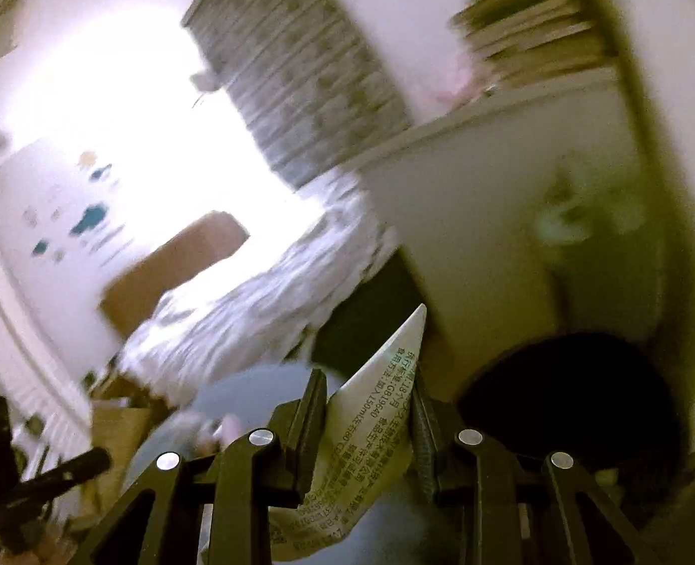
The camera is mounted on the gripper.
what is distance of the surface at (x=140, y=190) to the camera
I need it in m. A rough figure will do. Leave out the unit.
2.3
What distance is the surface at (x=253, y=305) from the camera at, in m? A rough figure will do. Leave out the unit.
1.4
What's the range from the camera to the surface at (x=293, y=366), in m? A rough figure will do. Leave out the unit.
0.4
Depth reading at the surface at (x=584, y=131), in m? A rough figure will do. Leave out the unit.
0.4
